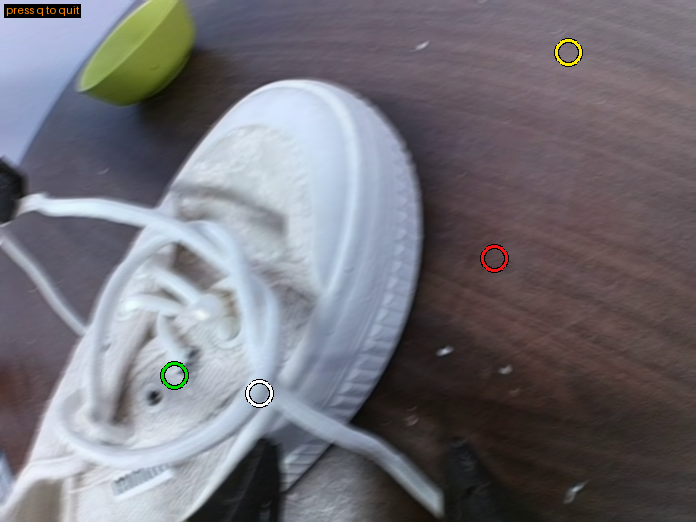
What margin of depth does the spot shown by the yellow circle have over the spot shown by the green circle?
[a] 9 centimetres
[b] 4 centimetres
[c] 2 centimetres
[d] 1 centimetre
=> [b]
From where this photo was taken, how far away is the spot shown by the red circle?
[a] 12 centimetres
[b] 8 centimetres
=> [a]
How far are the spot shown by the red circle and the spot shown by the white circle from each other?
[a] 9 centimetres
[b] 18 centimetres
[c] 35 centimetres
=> [a]
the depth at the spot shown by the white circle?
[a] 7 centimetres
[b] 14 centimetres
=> [a]
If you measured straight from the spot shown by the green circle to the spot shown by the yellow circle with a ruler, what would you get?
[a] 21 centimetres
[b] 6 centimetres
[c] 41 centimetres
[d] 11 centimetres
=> [a]
